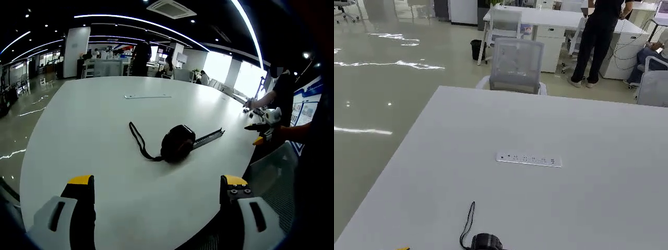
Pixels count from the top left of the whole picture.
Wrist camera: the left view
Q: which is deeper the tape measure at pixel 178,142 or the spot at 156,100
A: the spot at 156,100
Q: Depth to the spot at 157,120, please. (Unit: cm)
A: 41.6 centimeters
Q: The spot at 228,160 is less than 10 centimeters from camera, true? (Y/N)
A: N
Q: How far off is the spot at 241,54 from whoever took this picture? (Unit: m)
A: 3.327 meters
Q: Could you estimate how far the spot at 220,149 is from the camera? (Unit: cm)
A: 34.7 centimeters
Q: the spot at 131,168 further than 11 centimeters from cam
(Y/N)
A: Y
